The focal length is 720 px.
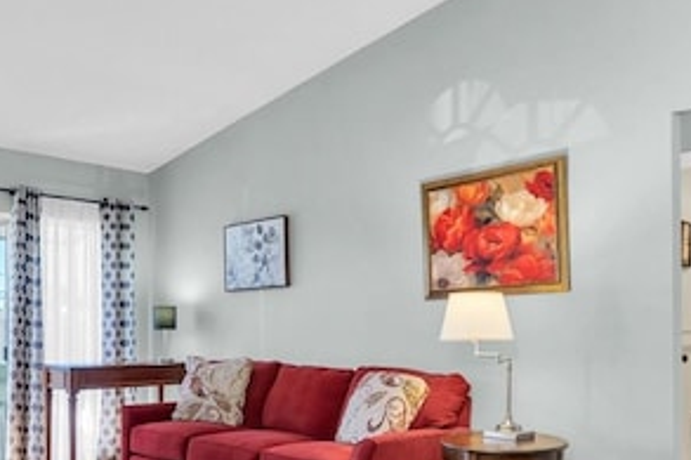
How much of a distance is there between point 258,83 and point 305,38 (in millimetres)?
594

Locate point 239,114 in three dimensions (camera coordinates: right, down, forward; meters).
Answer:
(-0.78, -0.81, 5.19)

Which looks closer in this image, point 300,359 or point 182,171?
point 300,359

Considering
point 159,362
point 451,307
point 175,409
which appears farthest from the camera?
point 159,362

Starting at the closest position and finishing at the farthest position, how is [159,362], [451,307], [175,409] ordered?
[451,307]
[175,409]
[159,362]

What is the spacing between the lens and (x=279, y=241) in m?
4.84

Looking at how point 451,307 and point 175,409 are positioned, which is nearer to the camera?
point 451,307

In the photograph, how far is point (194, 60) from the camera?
4284mm

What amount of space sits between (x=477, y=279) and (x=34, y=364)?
3160 millimetres

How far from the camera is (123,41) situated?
3.94 metres

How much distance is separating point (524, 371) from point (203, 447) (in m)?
1.74

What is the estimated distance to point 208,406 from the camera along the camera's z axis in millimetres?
4279

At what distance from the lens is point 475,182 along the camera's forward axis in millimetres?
3922

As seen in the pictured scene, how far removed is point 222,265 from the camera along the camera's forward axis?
5.30m

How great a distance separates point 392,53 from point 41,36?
1955mm

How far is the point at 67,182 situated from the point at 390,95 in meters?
2.66

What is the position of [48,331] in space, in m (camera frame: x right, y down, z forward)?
(-2.24, 0.76, 5.10)

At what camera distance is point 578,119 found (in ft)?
11.9

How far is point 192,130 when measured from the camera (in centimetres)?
533

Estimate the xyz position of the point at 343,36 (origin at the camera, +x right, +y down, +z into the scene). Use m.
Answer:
(-0.04, -1.10, 4.36)

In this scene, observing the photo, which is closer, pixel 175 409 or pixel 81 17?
pixel 81 17

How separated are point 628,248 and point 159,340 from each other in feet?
12.3

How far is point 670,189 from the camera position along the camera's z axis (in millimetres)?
3339
